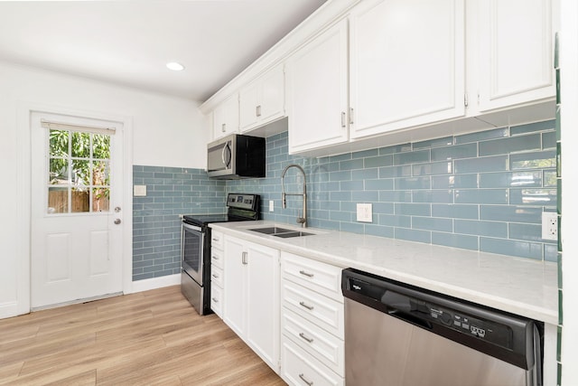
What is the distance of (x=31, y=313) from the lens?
8.93 ft

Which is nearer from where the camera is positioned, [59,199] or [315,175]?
[315,175]

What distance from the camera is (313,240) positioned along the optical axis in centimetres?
171

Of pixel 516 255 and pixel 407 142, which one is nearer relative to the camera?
pixel 516 255

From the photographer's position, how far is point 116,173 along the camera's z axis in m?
3.18

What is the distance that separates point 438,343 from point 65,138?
12.0 ft

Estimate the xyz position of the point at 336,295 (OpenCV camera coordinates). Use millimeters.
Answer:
(217, 466, 1271)

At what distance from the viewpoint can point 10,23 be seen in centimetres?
202

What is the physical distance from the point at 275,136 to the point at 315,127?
104 cm

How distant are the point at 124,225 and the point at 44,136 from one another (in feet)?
3.87

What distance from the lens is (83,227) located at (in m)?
3.00

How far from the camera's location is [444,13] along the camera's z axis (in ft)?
3.80

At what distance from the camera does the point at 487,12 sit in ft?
3.42

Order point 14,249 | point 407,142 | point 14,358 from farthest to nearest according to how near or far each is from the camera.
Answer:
point 14,249 → point 14,358 → point 407,142

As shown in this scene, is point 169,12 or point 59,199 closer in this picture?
point 169,12

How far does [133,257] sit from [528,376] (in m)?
3.53

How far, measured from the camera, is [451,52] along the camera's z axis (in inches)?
45.0

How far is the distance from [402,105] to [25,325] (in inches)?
137

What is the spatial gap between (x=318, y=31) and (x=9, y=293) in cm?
357

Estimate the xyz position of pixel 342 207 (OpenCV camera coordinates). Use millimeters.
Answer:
(405, 109, 2098)

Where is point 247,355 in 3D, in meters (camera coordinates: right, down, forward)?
(-0.30, 1.17, 2.00)

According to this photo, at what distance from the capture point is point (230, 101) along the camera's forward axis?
2994mm

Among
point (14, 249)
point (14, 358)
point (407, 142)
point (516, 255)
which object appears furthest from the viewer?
point (14, 249)
